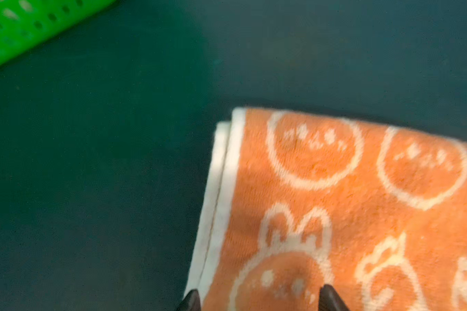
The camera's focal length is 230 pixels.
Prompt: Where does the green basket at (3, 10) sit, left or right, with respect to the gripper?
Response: Left.

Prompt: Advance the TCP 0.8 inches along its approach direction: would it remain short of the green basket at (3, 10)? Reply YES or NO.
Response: YES.

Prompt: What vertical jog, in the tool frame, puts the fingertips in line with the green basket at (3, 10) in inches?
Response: 3.8 inches up.

